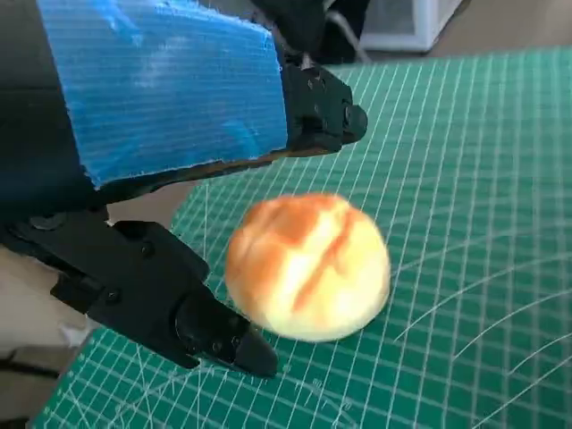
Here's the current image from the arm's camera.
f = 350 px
How wide do my fingers need to spread to hold the round golden bun? In centimetres, please. No need to be exact. Just the number. 8
i need the depth for the round golden bun
In centimetres, please. No need to be exact. Just the number. 15
